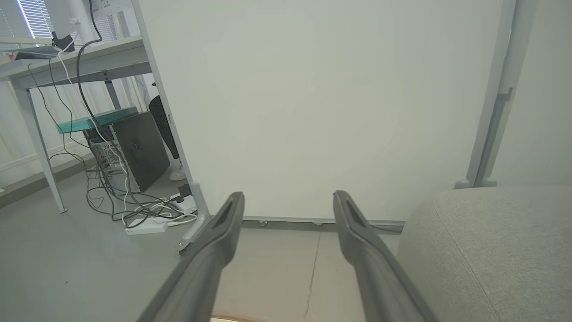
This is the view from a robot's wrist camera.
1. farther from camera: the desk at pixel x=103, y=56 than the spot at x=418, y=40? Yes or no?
Yes
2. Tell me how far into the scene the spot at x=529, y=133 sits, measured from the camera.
From where the picture was taken, the spot at x=529, y=133 is about 20.7 inches away.
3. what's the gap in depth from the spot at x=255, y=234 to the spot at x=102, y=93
Behind the spot at x=255, y=234, at a greater camera distance, sits the spot at x=102, y=93, by 40.7 inches.
